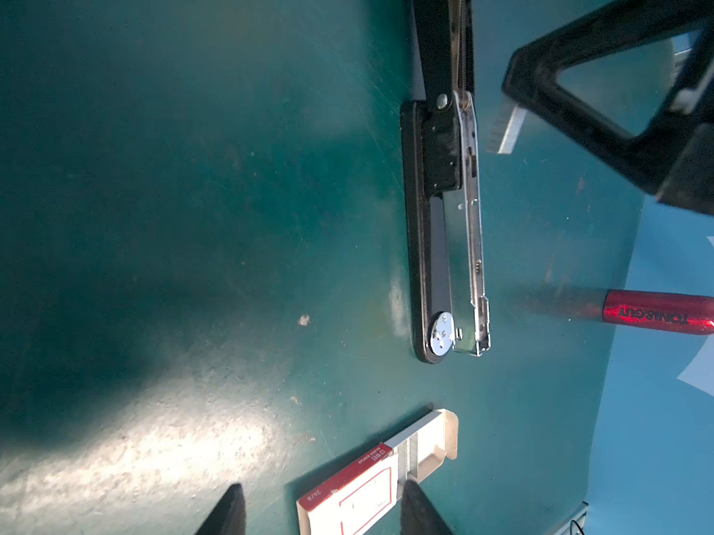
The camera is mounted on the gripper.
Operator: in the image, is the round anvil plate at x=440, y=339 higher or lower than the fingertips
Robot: higher
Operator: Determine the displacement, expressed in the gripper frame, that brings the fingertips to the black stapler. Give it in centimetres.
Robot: right 6.9, up 2.4 and forward 12.5
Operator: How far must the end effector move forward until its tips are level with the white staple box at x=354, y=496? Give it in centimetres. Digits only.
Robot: 5.5
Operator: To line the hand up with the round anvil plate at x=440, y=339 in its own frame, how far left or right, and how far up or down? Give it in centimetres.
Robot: right 8.1 and down 2.8
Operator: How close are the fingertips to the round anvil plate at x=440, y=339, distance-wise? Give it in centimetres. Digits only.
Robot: 14.6
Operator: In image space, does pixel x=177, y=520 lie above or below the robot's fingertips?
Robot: below
